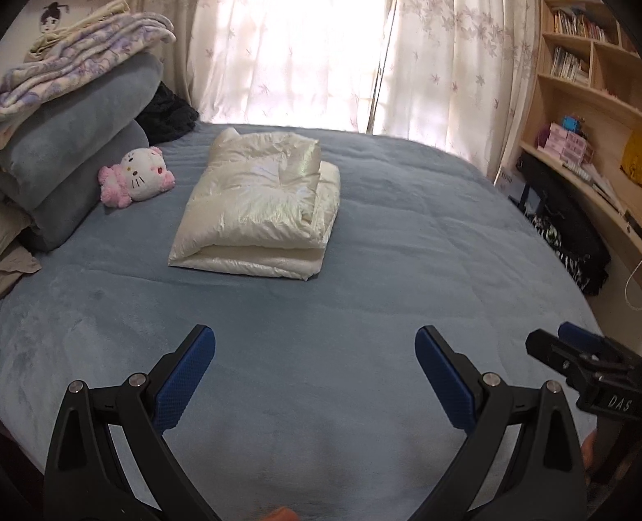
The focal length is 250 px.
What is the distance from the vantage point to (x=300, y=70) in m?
1.23

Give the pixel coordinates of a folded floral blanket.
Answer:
(82, 59)

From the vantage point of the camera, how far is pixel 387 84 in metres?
1.29

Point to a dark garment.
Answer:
(170, 111)

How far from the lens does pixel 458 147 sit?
1.47 metres

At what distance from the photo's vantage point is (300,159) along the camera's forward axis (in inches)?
17.69

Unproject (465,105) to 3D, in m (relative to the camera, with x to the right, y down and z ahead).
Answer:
(0.976, -1.040, 1.272)

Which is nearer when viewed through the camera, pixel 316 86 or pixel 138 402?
pixel 138 402

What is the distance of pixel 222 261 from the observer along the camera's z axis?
405 mm

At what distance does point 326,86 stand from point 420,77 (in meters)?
0.61

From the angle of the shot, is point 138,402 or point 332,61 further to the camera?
point 332,61

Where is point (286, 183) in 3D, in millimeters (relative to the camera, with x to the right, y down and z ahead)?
(-59, -134, 424)

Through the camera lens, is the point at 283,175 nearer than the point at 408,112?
Yes

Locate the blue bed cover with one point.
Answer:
(404, 222)

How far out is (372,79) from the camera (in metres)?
1.27

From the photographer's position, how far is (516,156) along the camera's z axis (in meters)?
1.30

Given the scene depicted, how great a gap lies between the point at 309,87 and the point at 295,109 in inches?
6.72

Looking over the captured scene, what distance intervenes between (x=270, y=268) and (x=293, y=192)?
0.432 feet

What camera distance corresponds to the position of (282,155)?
0.46m

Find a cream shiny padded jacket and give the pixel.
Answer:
(260, 210)

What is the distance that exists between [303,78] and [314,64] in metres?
0.12
